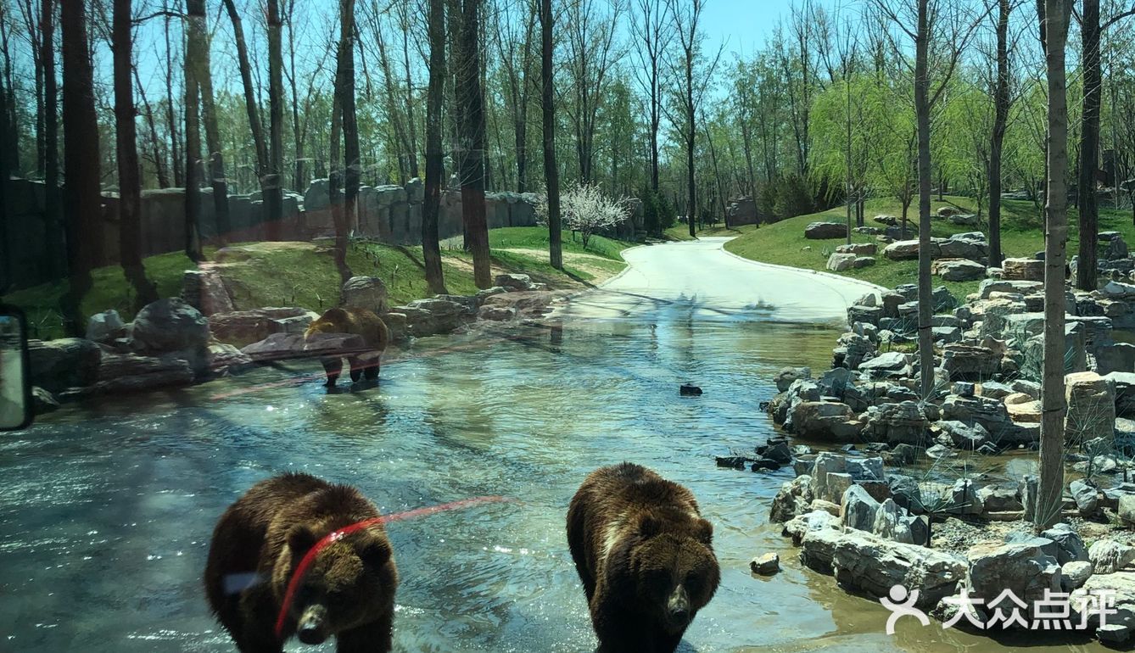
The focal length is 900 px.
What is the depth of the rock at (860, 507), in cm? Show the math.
Endpoints: (859, 484), (859, 529)
Physical span: about 32.4 cm
Span in the image = 529 - 484 = 45 px
Depth = focal length * physical span / span in the image = 900 * 32.4 / 45 = 648.0 cm
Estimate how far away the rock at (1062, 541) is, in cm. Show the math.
Endpoints: (1057, 523), (1082, 561)
Physical span: about 28.6 cm
Span in the image = sqrt((1082 - 1057)^2 + (561 - 523)^2) = 45 px
Depth = focal length * physical span / span in the image = 900 * 28.6 / 45 = 572.0 cm
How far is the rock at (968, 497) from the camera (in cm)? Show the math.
Endpoints: (966, 478), (966, 515)
Physical span: about 28.8 cm
Span in the image = 515 - 478 = 37 px
Depth = focal length * physical span / span in the image = 900 * 28.8 / 37 = 700.5 cm
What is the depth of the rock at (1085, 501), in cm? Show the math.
Endpoints: (1083, 480), (1083, 517)
Physical span: about 28.7 cm
Span in the image = 517 - 480 = 37 px
Depth = focal length * physical span / span in the image = 900 * 28.7 / 37 = 698.1 cm
